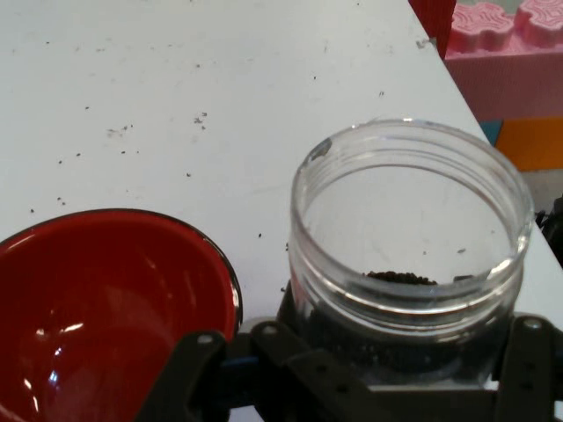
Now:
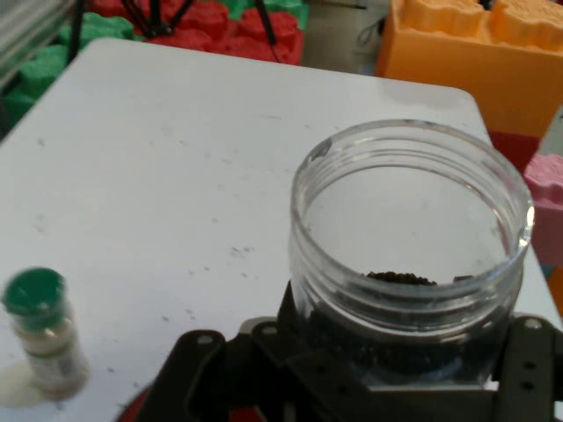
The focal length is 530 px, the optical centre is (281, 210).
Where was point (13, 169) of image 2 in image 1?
out of view
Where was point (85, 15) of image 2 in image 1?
out of view
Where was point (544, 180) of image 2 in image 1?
[472, 29]
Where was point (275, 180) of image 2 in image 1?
[156, 58]
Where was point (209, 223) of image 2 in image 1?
[81, 112]
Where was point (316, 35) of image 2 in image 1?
out of view
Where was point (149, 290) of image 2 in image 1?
[14, 188]
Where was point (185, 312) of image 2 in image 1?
[56, 201]
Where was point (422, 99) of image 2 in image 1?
out of view
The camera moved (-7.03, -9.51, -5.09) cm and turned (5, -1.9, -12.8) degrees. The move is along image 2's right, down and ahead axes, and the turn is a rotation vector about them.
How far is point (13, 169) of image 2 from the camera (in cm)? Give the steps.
Match in image 1: out of view, so can't triangulate
Estimated depth: about 57.7 cm
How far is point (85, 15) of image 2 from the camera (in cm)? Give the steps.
Match in image 1: out of view, so can't triangulate
Estimated depth: about 100.1 cm
